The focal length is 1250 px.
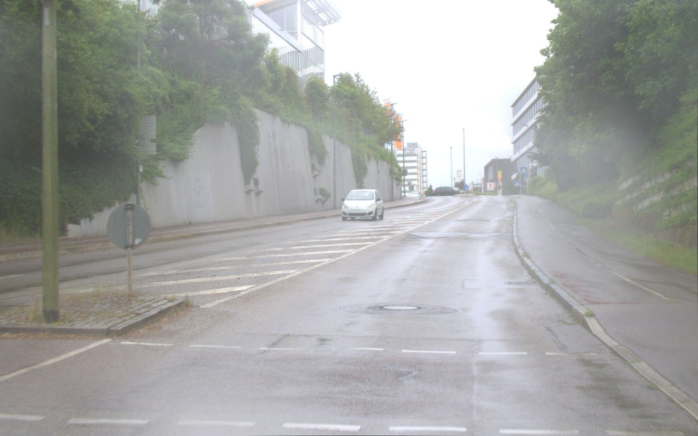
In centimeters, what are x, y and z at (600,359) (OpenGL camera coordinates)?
(238, -136, -1171)

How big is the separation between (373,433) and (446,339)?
513 cm

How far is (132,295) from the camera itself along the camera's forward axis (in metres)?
16.3

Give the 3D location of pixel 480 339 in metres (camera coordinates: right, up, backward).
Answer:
(1.42, -1.33, -13.18)

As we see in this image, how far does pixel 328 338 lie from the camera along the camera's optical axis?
13.5 m

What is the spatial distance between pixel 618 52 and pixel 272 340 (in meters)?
30.4

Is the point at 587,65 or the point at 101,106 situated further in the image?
the point at 587,65

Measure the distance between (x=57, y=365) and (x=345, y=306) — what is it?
241 inches

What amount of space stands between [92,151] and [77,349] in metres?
28.5

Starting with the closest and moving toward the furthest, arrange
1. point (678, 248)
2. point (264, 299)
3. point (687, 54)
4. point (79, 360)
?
point (79, 360)
point (264, 299)
point (678, 248)
point (687, 54)

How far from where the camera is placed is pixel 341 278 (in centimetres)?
2227

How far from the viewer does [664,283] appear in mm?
19491

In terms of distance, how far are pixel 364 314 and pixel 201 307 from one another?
2133 millimetres

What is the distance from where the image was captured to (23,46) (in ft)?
122

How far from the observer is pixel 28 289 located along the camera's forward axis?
64.6ft

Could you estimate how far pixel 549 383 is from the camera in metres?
10.4

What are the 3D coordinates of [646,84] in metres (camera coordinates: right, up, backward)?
(9.63, 4.10, -40.00)

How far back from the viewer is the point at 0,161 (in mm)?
37206

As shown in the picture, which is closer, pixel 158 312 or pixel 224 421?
pixel 224 421

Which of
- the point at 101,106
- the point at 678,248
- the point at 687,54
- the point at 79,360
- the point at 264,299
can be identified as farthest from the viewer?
the point at 101,106

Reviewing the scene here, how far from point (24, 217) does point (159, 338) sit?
24.6m

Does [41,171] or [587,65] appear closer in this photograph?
[41,171]

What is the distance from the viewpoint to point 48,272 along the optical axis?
23.7m
